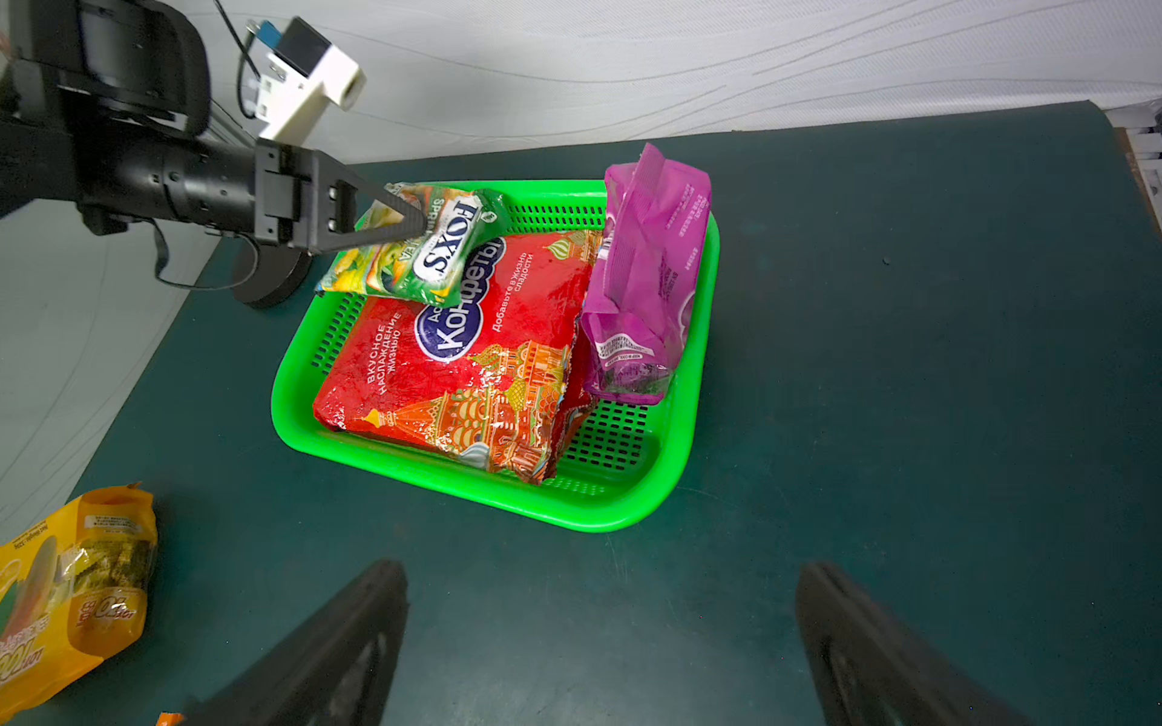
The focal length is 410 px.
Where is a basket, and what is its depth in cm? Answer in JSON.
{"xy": [623, 462], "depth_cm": 37.1}
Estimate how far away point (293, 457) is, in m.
0.46
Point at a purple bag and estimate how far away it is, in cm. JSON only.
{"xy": [639, 300], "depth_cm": 25.8}
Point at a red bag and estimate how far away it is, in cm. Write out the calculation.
Position in the image: (445, 379)
Edges: (428, 449), (481, 245)
Apparent span = √((481 - 428)² + (449 - 245)²) = 211 px
True span ≈ 17.7 cm
Distance = focal length × true span / apparent span = 410 × 17.7 / 211 = 34.4 cm
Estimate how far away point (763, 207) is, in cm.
44.3
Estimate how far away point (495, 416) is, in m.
0.33
